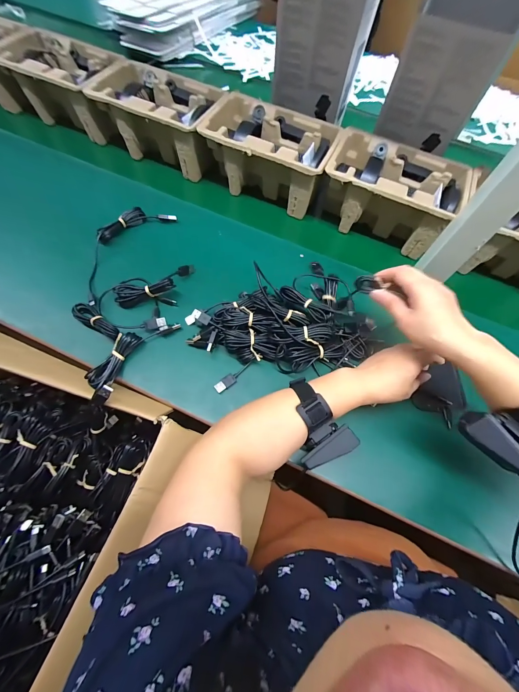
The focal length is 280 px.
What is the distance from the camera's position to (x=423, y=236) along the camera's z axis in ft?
1.58

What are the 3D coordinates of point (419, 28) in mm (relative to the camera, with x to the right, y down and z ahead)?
(259, -515, 457)

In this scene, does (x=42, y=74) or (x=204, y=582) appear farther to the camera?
(x=42, y=74)

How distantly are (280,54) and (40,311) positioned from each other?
682 millimetres

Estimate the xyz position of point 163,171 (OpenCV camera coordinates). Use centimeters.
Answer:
(-20.6, -37.7, 60.8)

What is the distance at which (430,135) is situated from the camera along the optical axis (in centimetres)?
55.3

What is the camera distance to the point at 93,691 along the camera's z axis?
0.14 meters

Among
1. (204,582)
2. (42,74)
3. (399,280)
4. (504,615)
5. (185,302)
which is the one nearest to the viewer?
(204,582)

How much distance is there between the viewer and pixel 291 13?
498 millimetres

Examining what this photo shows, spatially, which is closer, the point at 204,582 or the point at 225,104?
the point at 204,582

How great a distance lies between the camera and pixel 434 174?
477mm

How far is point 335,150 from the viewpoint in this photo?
476mm

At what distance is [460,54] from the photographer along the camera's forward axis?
45.7cm

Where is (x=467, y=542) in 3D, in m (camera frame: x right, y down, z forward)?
(0.260, 0.245, 0.353)

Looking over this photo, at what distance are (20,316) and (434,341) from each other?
2.071 ft

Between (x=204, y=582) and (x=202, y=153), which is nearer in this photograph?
(x=204, y=582)

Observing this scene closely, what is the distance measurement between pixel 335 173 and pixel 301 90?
28.6cm

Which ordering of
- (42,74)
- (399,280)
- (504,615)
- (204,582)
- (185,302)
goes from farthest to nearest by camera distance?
(42,74), (185,302), (399,280), (504,615), (204,582)

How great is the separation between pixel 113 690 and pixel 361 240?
0.62 metres

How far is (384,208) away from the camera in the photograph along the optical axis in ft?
1.66

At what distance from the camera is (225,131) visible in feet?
1.59

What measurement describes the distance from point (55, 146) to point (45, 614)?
0.86 m

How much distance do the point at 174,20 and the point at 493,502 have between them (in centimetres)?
126.4
